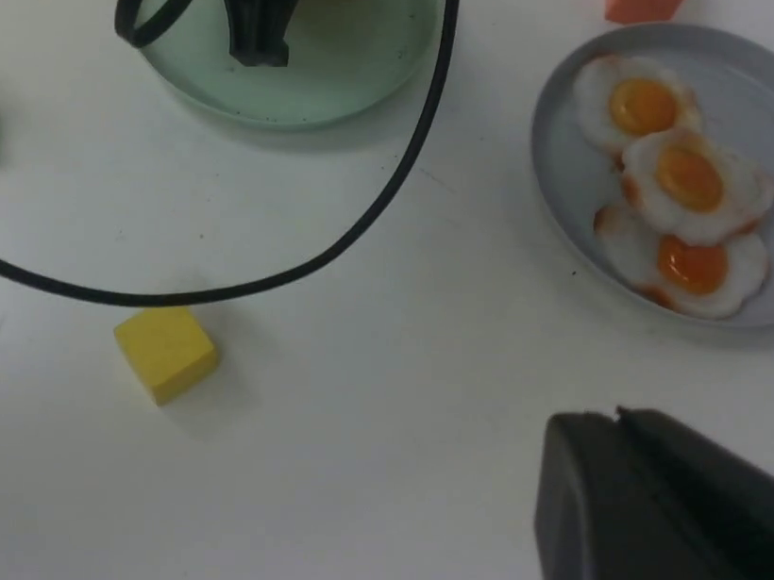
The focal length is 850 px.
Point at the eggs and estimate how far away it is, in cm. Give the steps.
Pixel: (684, 179)
Edge pixels: (622, 154), (758, 222)
Apparent span = sqrt((758 - 622)^2 + (222 - 154)^2) = 152 px
Real span: about 8.0 cm
Depth = focal length * real span / apparent span = 850 * 8.0 / 152 = 44.7 cm
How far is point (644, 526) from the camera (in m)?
0.09
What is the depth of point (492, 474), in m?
0.41
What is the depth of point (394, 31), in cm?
50.8
